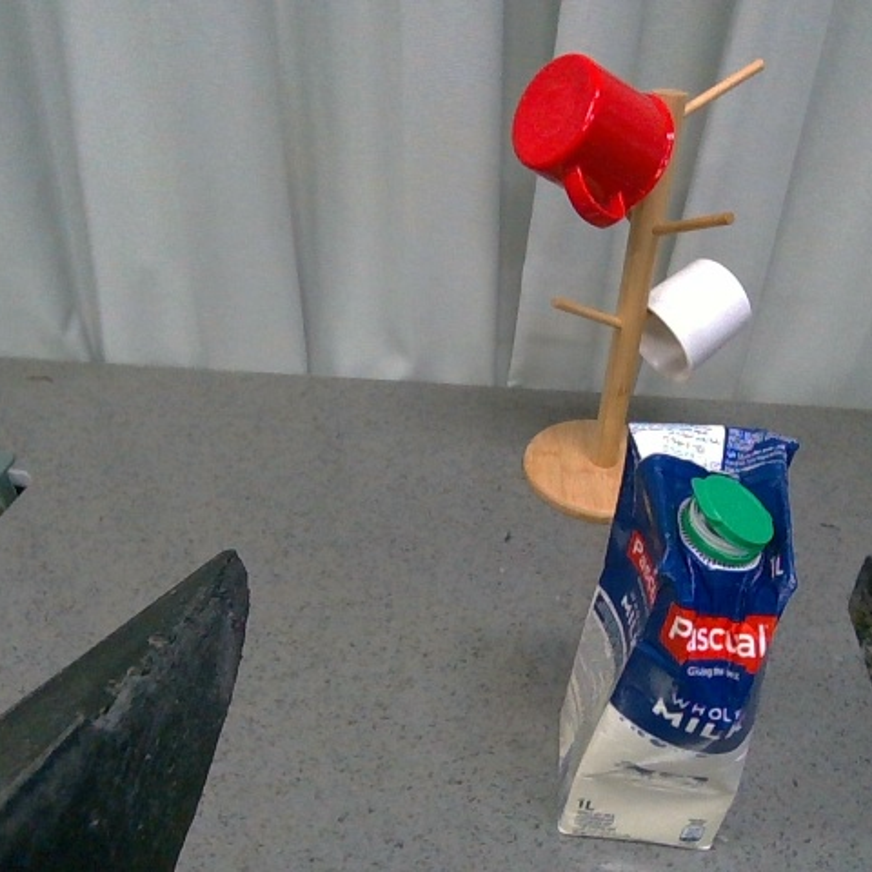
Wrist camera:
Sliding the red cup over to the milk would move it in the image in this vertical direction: down.
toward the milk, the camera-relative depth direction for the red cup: closer
